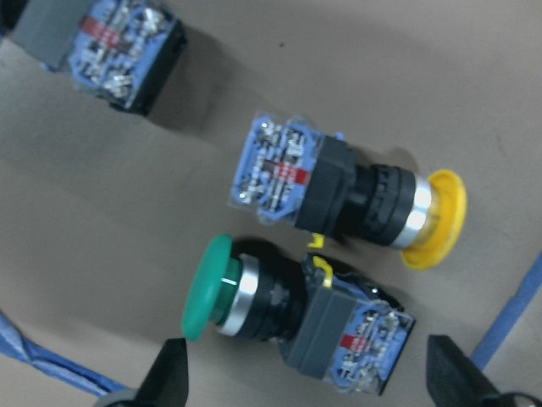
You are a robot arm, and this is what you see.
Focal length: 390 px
### whats closer to the camera the spot at (x=407, y=39) or the spot at (x=323, y=229)
Options: the spot at (x=407, y=39) | the spot at (x=323, y=229)
the spot at (x=323, y=229)

### Camera-to-spot at (x=337, y=19) range?
Options: 9.4 cm | 15.1 cm
15.1 cm

### If I'm looking through this camera, how far away is the spot at (x=6, y=53)?
Options: 64.8 cm | 14.0 cm | 30.1 cm | 139.6 cm
14.0 cm

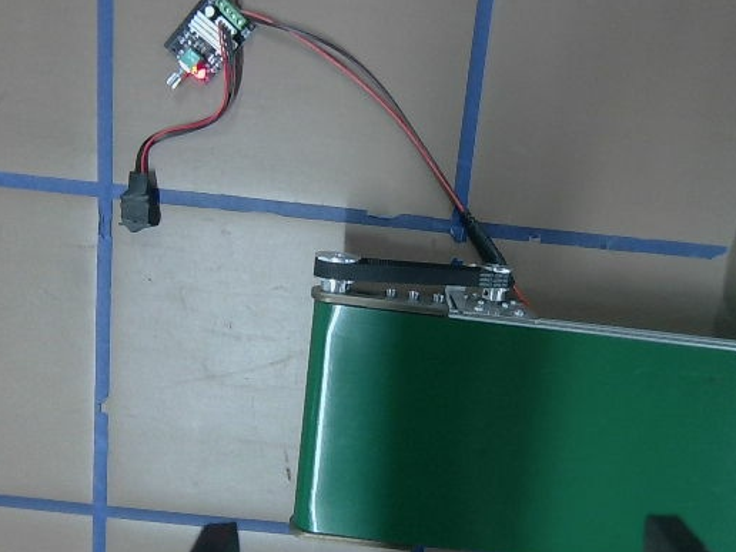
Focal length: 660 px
### whats closer to the camera the spot at (x=364, y=277) or the spot at (x=343, y=193)
Options: the spot at (x=343, y=193) | the spot at (x=364, y=277)
the spot at (x=364, y=277)

### Camera-to-spot at (x=431, y=141) range?
Options: 20.4 cm | 44.0 cm
44.0 cm

### If I'm looking through this camera, how far away is the spot at (x=324, y=42)?
Options: 11.5 cm | 22.2 cm | 42.8 cm | 82.5 cm
42.8 cm

